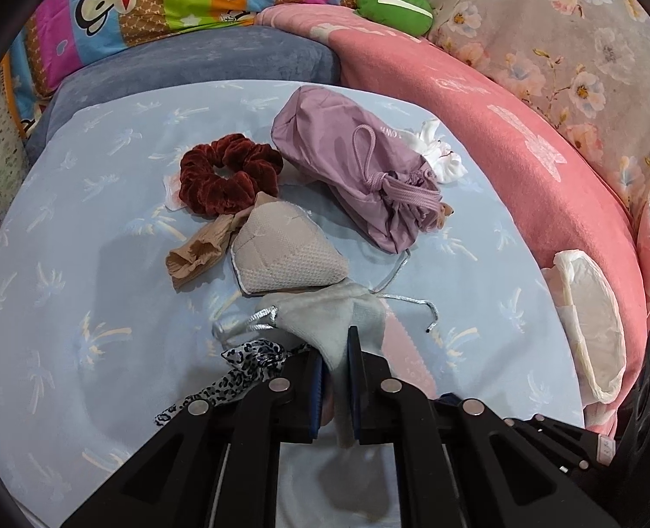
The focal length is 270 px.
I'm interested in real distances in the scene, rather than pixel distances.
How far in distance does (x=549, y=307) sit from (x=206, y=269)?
1.104 feet

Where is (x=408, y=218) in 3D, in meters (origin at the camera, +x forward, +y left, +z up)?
(0.184, -0.061, 0.033)

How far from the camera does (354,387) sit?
79mm

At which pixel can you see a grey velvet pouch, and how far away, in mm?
(315, 317), 115 mm

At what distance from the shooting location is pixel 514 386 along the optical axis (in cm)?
16.4

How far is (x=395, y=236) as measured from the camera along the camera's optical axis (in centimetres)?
19.8

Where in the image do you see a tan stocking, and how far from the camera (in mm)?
[199, 256], 144 mm

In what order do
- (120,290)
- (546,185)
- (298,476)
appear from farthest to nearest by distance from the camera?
1. (546,185)
2. (120,290)
3. (298,476)

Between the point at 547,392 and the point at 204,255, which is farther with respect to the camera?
the point at 547,392

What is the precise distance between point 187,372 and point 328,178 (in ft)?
0.476

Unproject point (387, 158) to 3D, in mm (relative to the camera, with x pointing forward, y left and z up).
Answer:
(169, -42, 73)

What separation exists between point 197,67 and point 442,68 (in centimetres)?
58.3

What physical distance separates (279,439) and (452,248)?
0.216 meters

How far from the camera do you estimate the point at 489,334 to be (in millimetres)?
186

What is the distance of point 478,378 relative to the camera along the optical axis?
6.44 inches

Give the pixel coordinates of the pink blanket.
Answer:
[505,135]

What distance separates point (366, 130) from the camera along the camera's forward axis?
14.7 centimetres

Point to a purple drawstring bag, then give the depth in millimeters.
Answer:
(345, 157), 156 millimeters

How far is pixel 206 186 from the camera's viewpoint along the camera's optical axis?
0.164 m

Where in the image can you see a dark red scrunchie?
(229, 174)

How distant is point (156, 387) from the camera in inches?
4.77

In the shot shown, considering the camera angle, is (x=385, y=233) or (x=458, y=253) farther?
(x=458, y=253)

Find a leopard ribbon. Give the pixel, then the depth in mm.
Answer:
(250, 364), 115 mm
